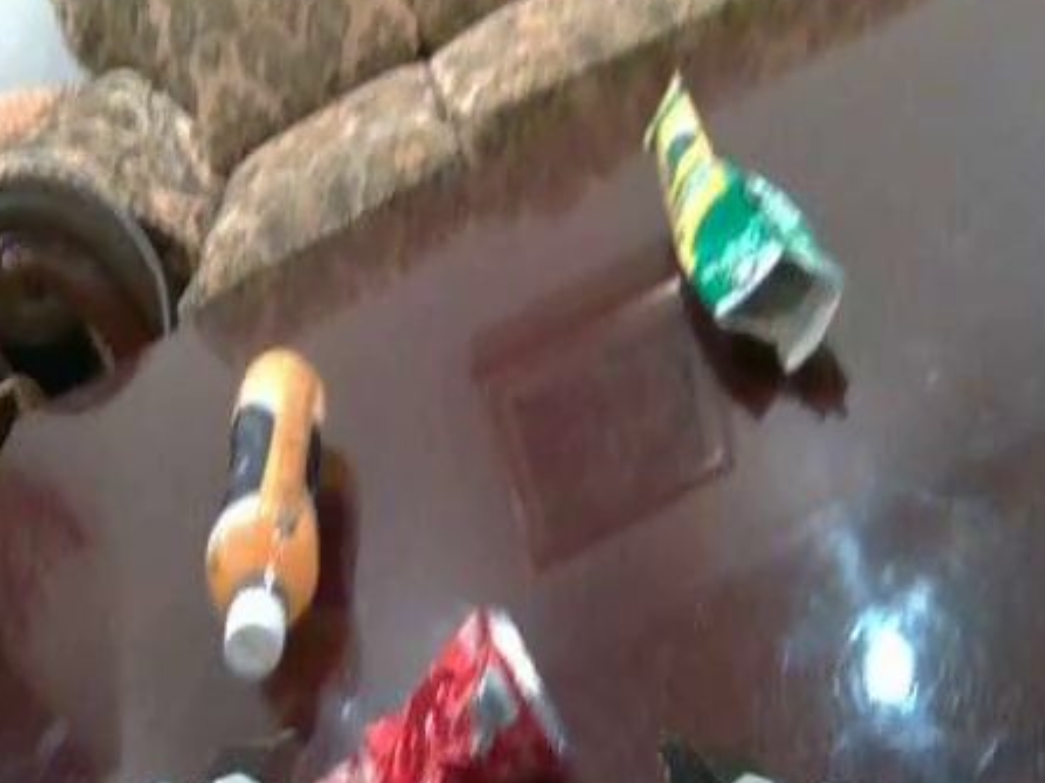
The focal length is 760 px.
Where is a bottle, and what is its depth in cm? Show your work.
Position in the image: (263, 538)
Edges: (224, 512), (315, 515)
Span in pixels = √((315 − 224)² + (515 − 512)²) = 91 px
Physical span ≈ 4.9 cm
Distance = focal length × physical span ÷ span in pixels = 760 × 4.9 ÷ 91 = 40.9 cm
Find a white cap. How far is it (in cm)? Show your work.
Position in the image: (258, 613)
Edges: (224, 627), (284, 637)
Span in pixels = √((284 − 224)² + (637 − 627)²) = 61 px
Physical span ≈ 3.0 cm
Distance = focal length × physical span ÷ span in pixels = 760 × 3.0 ÷ 61 = 37.4 cm
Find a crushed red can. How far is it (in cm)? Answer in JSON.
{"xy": [475, 735], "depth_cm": 28.1}
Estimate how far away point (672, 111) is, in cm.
55.1
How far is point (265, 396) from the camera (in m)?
0.495
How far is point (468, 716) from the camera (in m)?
0.283
